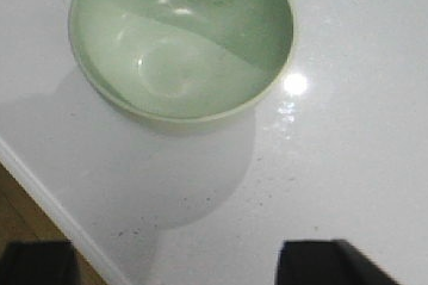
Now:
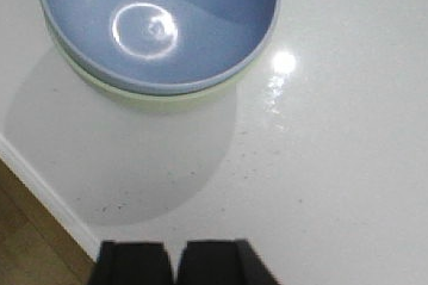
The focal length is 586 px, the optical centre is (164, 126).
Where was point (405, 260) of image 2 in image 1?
out of view
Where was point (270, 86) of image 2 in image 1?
[285, 113]
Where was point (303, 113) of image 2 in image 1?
[318, 140]
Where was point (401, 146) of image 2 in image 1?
[417, 173]
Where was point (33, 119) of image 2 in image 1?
[51, 144]
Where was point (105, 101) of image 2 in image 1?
[122, 126]
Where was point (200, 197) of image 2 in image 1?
[216, 223]
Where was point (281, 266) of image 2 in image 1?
out of view
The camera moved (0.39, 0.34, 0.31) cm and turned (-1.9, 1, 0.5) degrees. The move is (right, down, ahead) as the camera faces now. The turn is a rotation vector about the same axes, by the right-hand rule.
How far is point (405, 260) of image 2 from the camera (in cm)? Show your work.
Same point in image 1: out of view, so can't triangulate
Depth ~ 33.7 cm
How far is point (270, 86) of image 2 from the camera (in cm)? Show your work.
Same point in image 1: (285, 113)
Lens distortion: small
With the camera's turn undone = (285, 113) rotated by (1.9, -1, -0.5) degrees = (274, 93)
Shift in y = 93 - 86 = 7 px, too small to triangulate
Depth ~ 38.1 cm
